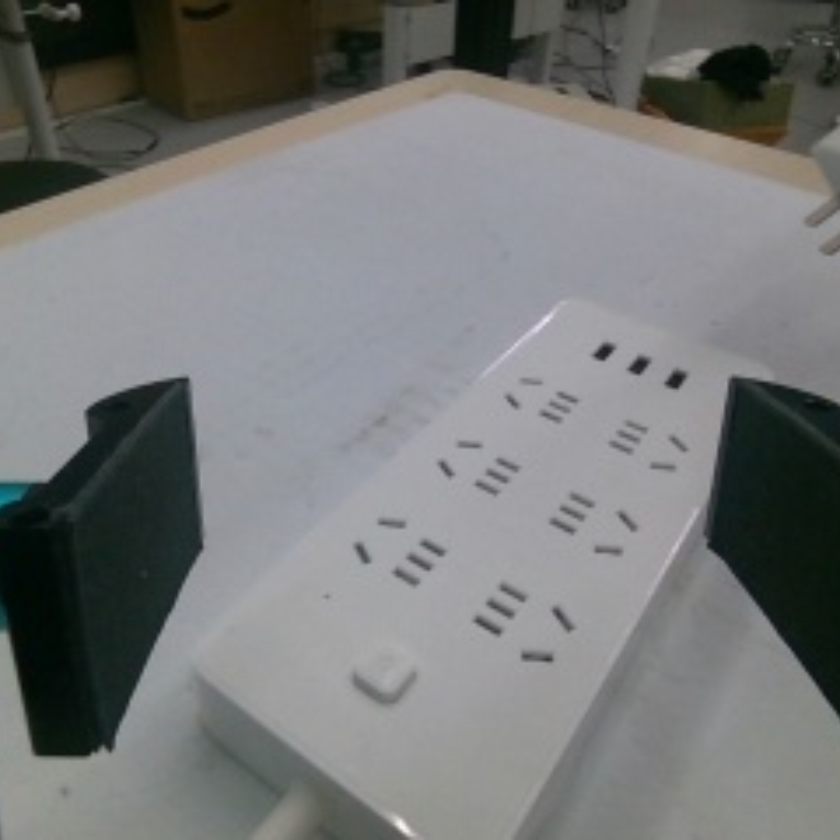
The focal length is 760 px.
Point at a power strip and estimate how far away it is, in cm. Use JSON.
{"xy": [411, 663], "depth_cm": 18.2}
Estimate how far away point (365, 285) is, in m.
0.378
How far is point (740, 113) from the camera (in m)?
2.033
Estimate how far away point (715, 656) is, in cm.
22.0
